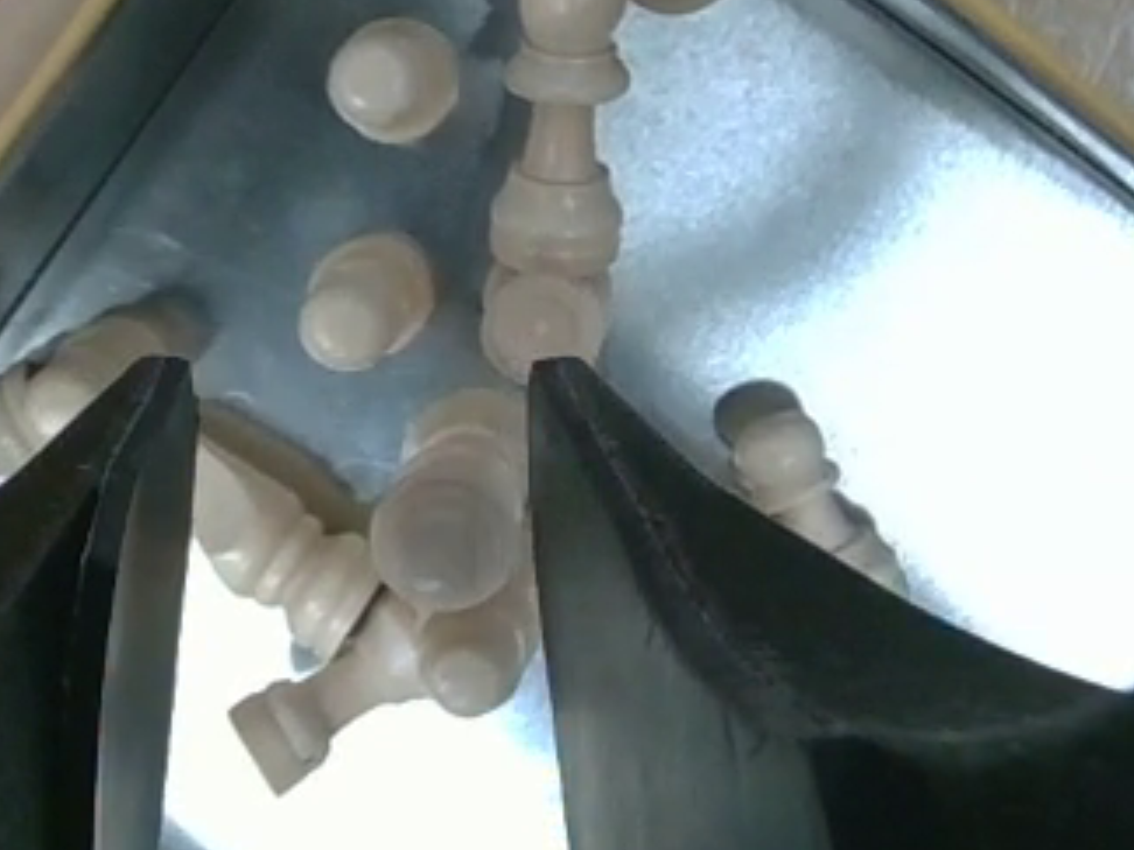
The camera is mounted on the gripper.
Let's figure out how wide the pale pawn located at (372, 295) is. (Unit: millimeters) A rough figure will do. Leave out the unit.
17

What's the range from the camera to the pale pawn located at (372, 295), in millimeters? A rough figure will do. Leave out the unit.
192

